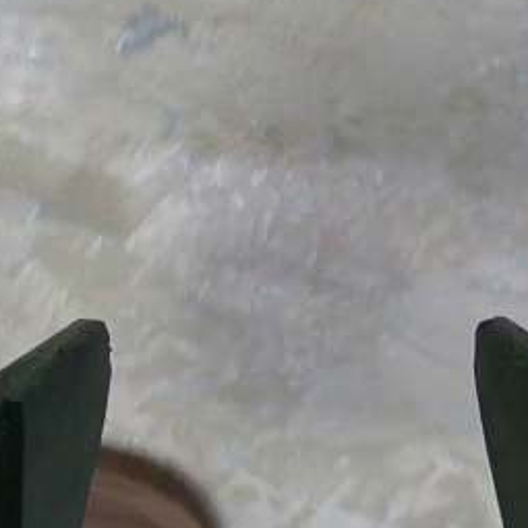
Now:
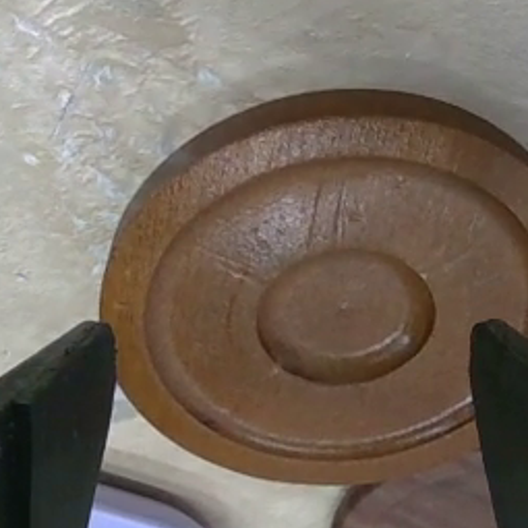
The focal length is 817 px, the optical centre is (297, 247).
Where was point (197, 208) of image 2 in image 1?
out of view
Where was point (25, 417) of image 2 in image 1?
on the gripper
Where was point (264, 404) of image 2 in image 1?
out of view
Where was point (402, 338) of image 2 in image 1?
out of view
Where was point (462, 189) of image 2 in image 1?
out of view
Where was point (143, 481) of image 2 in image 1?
out of view
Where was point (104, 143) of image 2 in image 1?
out of view
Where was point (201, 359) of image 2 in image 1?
out of view
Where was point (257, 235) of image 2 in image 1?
out of view
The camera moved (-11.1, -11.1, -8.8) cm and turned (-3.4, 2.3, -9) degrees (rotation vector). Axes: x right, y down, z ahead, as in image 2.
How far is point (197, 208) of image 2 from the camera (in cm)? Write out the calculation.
Same point in image 1: out of view, so can't triangulate
Depth by eye ≈ 16.6 cm
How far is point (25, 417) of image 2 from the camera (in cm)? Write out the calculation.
Same point in image 1: it moves with the camera, so can't triangulate
Depth by eye ≈ 10.1 cm
